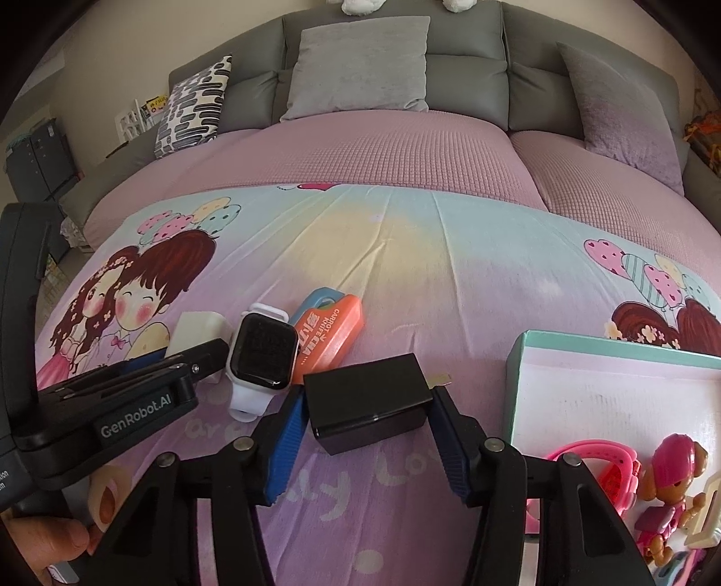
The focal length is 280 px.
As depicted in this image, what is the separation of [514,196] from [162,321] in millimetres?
419

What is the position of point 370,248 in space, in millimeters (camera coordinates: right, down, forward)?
(4, -56, 216)

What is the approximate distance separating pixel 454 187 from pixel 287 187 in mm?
211

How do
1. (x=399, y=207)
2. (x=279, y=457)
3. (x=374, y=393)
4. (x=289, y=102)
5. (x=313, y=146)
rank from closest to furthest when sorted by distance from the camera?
1. (x=279, y=457)
2. (x=374, y=393)
3. (x=399, y=207)
4. (x=313, y=146)
5. (x=289, y=102)

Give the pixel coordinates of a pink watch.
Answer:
[600, 464]

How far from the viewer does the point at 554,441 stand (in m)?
0.111

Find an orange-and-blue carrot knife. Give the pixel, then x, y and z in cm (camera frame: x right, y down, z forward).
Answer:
[327,334], at (-2.1, 0.9, 15.2)

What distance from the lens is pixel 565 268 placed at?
183 millimetres

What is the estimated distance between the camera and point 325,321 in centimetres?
15.6

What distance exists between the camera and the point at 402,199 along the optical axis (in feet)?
0.855

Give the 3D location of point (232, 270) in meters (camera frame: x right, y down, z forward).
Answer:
(-0.116, -0.042, 0.220)

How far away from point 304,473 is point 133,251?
1.207 ft

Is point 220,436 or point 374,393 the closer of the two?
point 374,393

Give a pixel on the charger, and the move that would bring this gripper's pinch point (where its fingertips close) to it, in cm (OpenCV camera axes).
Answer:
(194, 331), offset (-11.2, -2.8, 2.7)

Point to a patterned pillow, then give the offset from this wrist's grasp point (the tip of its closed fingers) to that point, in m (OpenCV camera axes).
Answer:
[194,108], offset (-0.622, -0.797, 0.510)

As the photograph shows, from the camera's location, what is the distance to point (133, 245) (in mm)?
286

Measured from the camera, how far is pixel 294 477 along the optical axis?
12.4cm

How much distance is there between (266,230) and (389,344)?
174 mm

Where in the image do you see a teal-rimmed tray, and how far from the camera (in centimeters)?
(586, 341), 11.2 centimeters

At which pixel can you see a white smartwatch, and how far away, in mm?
(262, 352), 126 mm

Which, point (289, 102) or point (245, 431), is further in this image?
point (289, 102)

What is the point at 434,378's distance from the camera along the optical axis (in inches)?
5.66

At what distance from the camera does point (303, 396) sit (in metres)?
0.110
